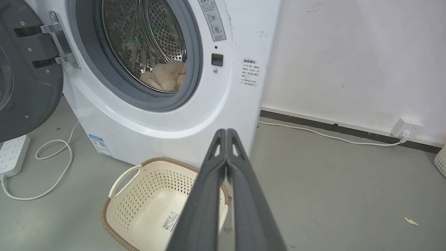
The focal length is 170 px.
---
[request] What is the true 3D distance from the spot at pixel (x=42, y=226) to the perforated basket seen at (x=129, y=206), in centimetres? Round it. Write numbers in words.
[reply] thirty-three centimetres
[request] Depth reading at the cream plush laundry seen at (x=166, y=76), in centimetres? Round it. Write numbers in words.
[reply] sixty centimetres
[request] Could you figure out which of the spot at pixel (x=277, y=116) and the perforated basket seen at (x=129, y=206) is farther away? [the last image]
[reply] the spot at pixel (x=277, y=116)
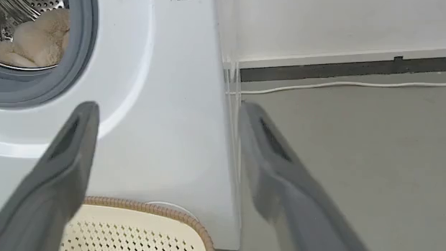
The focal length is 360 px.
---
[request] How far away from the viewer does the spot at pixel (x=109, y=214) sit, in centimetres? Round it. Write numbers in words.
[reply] fifty-five centimetres
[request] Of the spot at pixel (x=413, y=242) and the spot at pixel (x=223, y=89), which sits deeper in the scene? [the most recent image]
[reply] the spot at pixel (x=413, y=242)
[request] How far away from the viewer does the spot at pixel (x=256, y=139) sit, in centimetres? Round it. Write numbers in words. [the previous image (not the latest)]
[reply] eighty-six centimetres
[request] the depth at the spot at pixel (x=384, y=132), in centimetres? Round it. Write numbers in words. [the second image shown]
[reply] eighty-three centimetres
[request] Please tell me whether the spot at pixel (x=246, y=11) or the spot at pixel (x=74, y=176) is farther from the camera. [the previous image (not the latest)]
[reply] the spot at pixel (x=74, y=176)
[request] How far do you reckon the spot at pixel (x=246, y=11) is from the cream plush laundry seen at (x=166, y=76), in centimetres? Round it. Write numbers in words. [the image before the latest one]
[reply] forty-one centimetres
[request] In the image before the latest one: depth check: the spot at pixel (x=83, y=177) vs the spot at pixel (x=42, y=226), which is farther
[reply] the spot at pixel (x=83, y=177)
